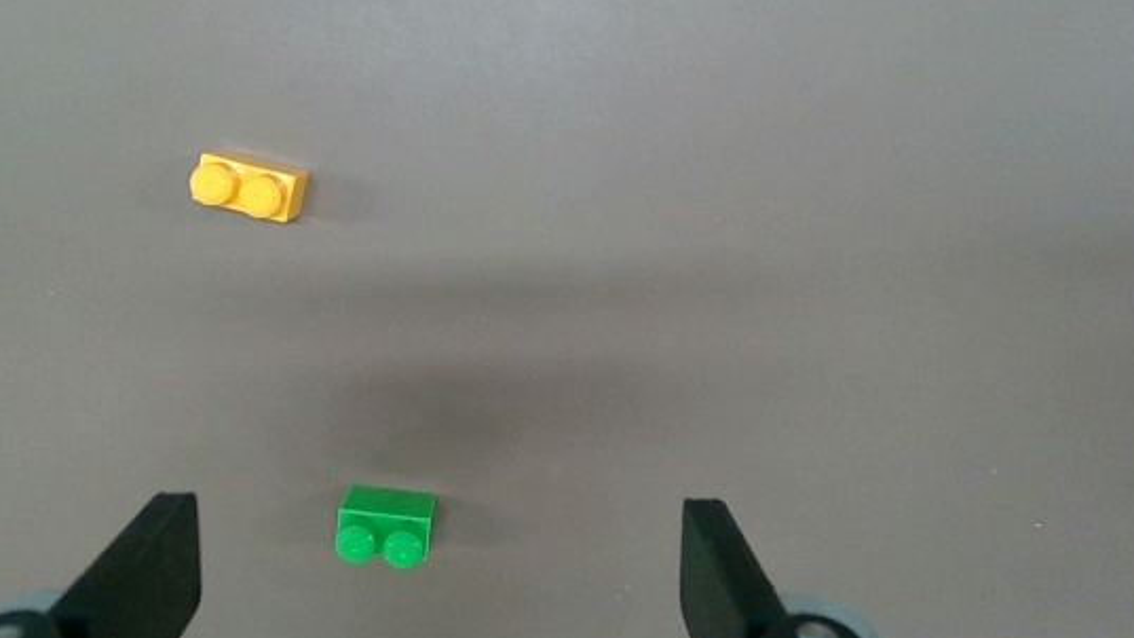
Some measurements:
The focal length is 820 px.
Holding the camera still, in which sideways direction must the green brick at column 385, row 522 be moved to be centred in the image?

right

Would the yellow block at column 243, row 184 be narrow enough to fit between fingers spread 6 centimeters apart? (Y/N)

Y

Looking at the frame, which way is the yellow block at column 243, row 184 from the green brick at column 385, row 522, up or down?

up

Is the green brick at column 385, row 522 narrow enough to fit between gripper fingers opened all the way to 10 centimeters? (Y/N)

Y

